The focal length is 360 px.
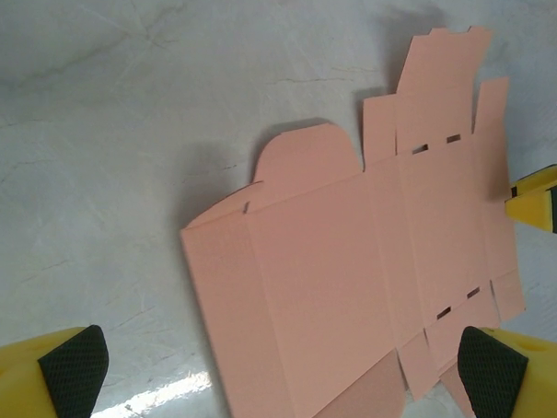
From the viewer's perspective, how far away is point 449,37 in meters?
0.281

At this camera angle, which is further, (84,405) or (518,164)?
(518,164)

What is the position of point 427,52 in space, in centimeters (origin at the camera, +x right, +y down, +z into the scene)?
(11.3, -11.9, 27.2)

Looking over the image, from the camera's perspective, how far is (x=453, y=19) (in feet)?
1.063

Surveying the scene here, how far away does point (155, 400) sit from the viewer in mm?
170

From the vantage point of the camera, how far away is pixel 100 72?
0.154 meters

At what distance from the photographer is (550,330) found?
0.486 meters

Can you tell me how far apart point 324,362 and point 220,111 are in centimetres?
16.6

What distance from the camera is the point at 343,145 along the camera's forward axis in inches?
9.40

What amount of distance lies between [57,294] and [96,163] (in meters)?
0.056

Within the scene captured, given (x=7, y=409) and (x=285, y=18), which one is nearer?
(x=7, y=409)

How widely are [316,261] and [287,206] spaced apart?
0.135 feet

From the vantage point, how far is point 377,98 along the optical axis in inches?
9.95

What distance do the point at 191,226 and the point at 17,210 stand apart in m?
0.070

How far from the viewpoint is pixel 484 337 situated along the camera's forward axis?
8.2 cm

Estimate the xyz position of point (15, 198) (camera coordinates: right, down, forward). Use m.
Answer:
(-0.101, -0.004, 0.137)

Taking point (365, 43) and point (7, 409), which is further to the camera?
point (365, 43)

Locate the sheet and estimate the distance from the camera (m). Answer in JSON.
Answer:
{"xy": [359, 264], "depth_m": 0.249}
